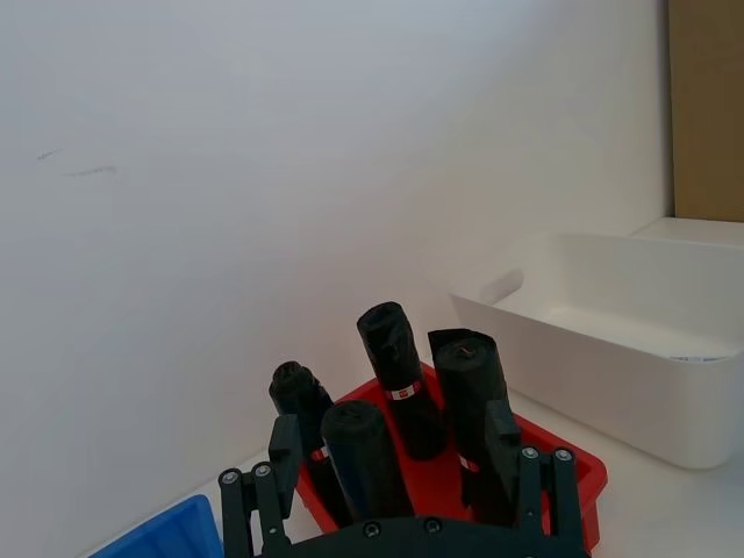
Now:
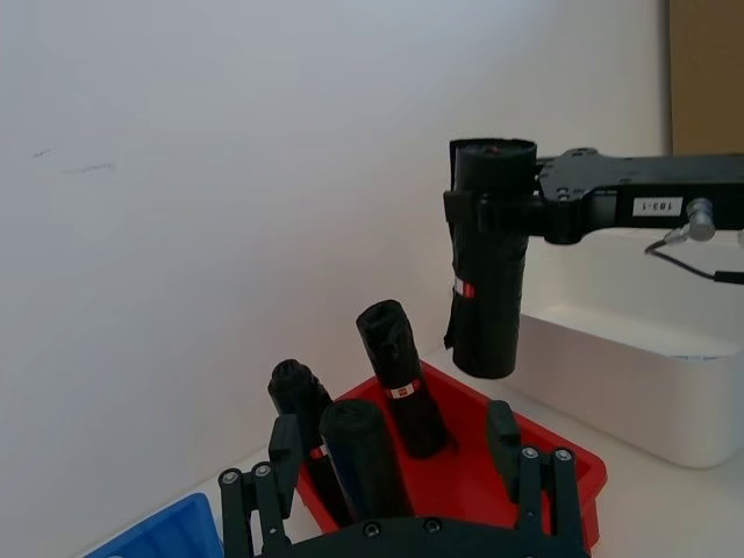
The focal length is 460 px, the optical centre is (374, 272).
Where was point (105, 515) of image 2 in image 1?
[106, 517]
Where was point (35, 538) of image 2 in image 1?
[36, 540]
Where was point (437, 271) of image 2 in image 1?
[439, 274]
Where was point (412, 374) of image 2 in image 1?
[412, 376]
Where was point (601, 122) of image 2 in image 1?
[601, 124]
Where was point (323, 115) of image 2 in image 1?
[324, 118]
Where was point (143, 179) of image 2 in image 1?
[145, 182]
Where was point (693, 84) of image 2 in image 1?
[692, 86]
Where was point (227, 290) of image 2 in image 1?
[228, 292]
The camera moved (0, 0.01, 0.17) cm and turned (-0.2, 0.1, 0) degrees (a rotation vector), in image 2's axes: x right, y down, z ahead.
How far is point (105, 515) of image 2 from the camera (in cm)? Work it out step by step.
Same point in image 1: (106, 517)
Lens distortion: small
Corrected for the turn = (106, 517) rotated by (0.2, -0.1, 0) degrees = (105, 515)
Shift in x = 105 - 105 = 0 px, too small to triangulate
Depth ≈ 47.2 cm
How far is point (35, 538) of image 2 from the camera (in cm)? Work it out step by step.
Same point in image 1: (36, 540)
Lens distortion: small
Corrected for the turn = (36, 540) rotated by (0.2, -0.1, 0) degrees = (35, 538)
Shift in x = 35 - 35 = 0 px, too small to triangulate
Depth ≈ 44.3 cm
